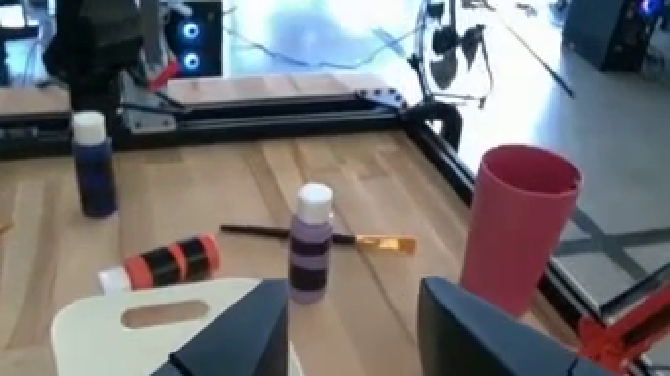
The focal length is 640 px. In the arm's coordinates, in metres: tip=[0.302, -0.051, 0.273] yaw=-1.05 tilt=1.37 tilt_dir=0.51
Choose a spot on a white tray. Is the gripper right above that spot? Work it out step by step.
White tray: pixel (106, 353)
Where the gripper would land: below the image
Offset right in the image ≈ -0.137 m
Offset up in the image ≈ 0.222 m
Image right, in the arm's axes = (cos(yaw), sin(yaw)) = (cos(-1.05), sin(-1.05)) = (0.498, -0.867)
Image up, in the arm's axes = (-sin(yaw), cos(yaw)) = (0.867, 0.498)
Move = offset right × image right + offset up × image up = -0.137 × (0.498, -0.867) + 0.222 × (0.867, 0.498) = (0.124, 0.229) m
Target = tip + move = (0.302, -0.051) + (0.124, 0.229) = (0.426, 0.178) m
Distance to move = √(0.124² + 0.229²) = 0.260 m
Lined up (within 0.02 m)? 0.260 ≥ 0.02, so no
